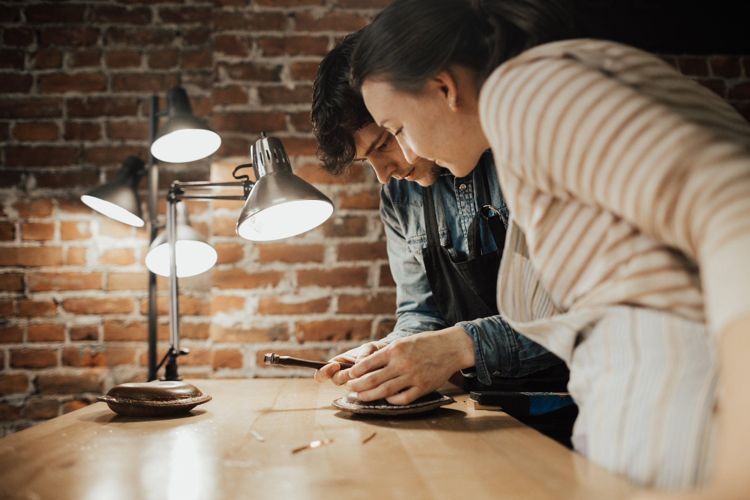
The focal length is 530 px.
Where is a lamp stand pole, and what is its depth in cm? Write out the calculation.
Pixel: (154, 227)
Edges: (151, 380), (154, 94)
Apparent size = √((154 − 151)² + (380 − 94)²) = 286 px
Physical size ≈ 67.4 cm
Depth = focal length × physical size / apparent size = 530 × 67.4 / 286 = 124.9 cm
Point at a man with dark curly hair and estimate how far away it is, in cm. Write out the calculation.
Pixel: (429, 252)
Edges: (333, 51), (501, 390)
Apparent size = √((501 − 333)² + (390 − 51)²) = 378 px
Physical size ≈ 78.1 cm
Depth = focal length × physical size / apparent size = 530 × 78.1 / 378 = 109.5 cm
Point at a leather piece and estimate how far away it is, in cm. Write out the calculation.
Pixel: (389, 407)
Edges: (334, 405), (455, 401)
Apparent size = √((455 − 334)² + (405 − 401)²) = 121 px
Physical size ≈ 18.4 cm
Depth = focal length × physical size / apparent size = 530 × 18.4 / 121 = 80.6 cm
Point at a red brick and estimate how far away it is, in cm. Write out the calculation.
Pixel: (332, 330)
Edges: (295, 331), (369, 328)
Apparent size = √((369 − 295)² + (331 − 328)²) = 74 px
Physical size ≈ 18.6 cm
Depth = focal length × physical size / apparent size = 530 × 18.6 / 74 = 133.2 cm
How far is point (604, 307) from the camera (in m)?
0.564
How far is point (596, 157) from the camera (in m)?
0.507
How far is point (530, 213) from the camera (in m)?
0.597
